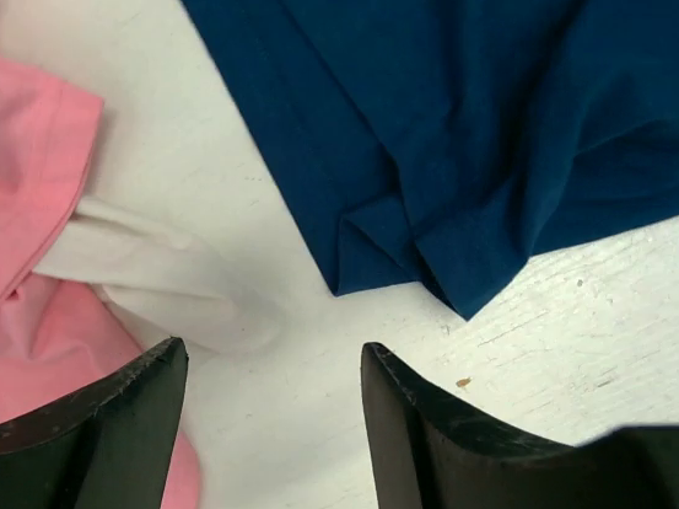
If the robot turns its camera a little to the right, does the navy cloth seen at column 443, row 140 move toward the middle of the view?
yes
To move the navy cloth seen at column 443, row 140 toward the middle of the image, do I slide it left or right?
left
